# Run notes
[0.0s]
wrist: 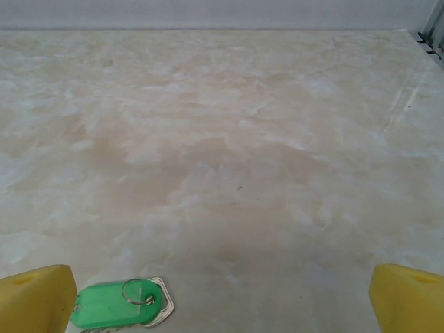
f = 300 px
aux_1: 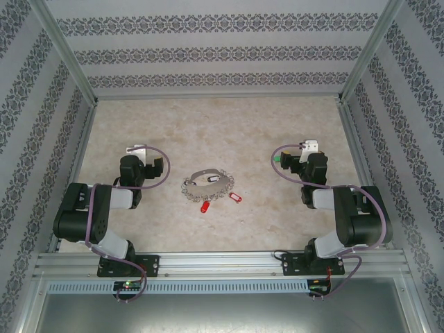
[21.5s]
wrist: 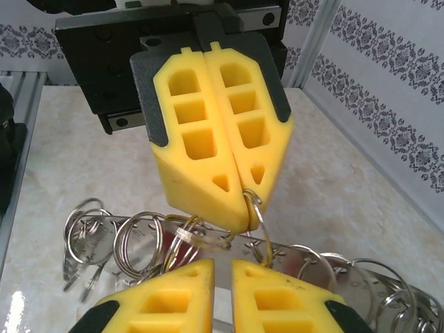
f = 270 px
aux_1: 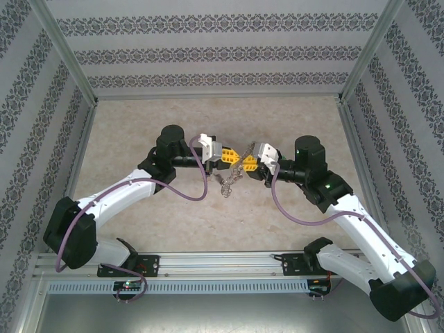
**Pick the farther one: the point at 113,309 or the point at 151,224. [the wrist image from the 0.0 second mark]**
point at 151,224

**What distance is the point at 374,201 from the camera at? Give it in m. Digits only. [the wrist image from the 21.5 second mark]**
0.550

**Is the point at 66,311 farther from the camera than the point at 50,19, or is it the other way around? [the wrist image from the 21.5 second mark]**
point at 50,19

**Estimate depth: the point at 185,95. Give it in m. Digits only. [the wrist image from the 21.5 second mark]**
0.093

